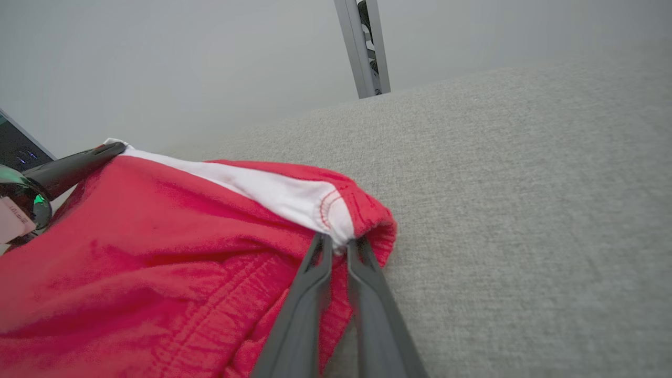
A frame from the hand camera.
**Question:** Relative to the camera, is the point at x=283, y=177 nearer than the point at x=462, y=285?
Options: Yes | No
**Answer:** No

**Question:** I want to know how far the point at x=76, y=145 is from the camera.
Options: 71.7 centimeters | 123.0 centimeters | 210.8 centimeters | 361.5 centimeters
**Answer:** 71.7 centimeters

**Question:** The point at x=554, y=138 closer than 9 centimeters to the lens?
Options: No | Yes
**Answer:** No

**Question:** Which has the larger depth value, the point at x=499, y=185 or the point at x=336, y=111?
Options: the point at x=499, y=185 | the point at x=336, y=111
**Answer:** the point at x=336, y=111

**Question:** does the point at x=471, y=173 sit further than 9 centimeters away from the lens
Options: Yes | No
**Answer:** Yes

